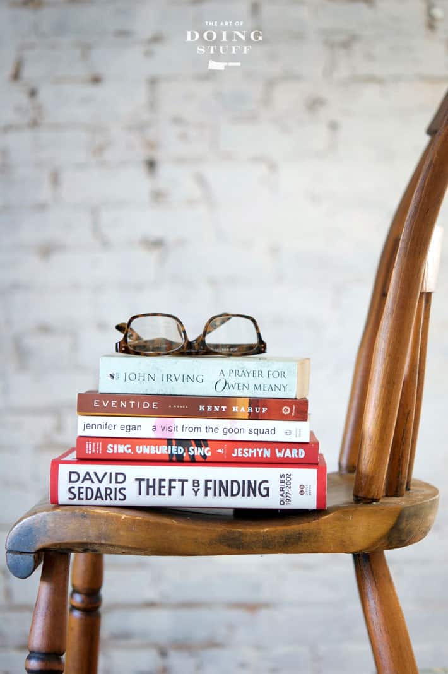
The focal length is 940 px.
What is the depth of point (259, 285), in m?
1.32
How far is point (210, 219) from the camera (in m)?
1.32
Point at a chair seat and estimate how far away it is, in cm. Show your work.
Pixel: (228, 526)
Edge pixels: (9, 536), (434, 516)
Size in pixels = √((434 − 9)² + (536 − 516)²) = 425 px
Real size ≈ 35.1 cm
Depth = focal length × real size / size in pixels = 940 × 35.1 / 425 = 77.6 cm
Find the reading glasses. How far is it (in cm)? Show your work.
Pixel: (178, 342)
Edge pixels: (115, 327), (260, 336)
Size in pixels = √((260 − 115)² + (336 − 327)²) = 145 px
Real size ≈ 14.0 cm
Depth = focal length × real size / size in pixels = 940 × 14.0 / 145 = 90.8 cm
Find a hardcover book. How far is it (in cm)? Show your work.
Pixel: (185, 483)
Edge pixels: (50, 481), (325, 487)
Size in pixels = √((325 − 50)² + (487 − 481)²) = 275 px
Real size ≈ 23.3 cm
Depth = focal length × real size / size in pixels = 940 × 23.3 / 275 = 79.6 cm
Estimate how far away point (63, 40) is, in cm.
131.1
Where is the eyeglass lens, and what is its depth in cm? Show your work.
Pixel: (155, 334)
Edge pixels: (127, 334), (182, 335)
Size in pixels = √((182 − 127)² + (335 − 334)²) = 55 px
Real size ≈ 5.3 cm
Depth = focal length × real size / size in pixels = 940 × 5.3 / 55 = 90.6 cm
